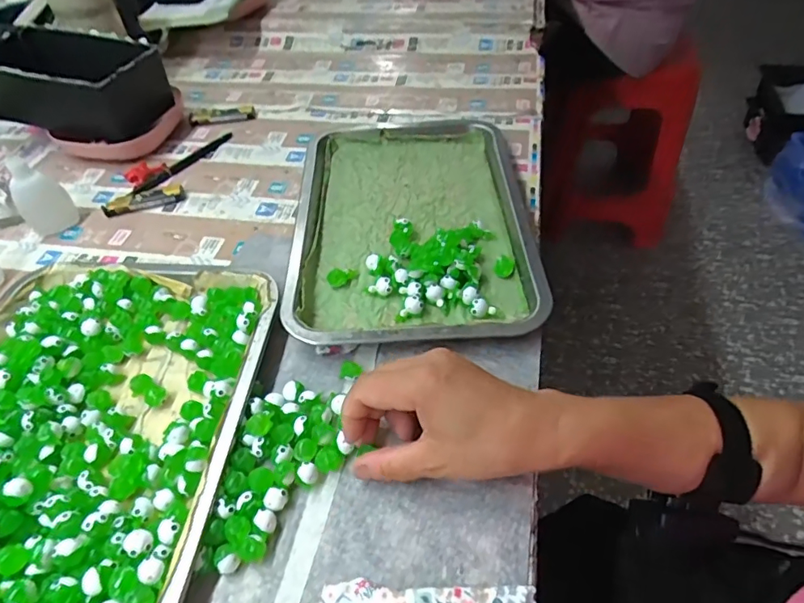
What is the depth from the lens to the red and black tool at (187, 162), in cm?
60.0
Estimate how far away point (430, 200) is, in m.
0.479
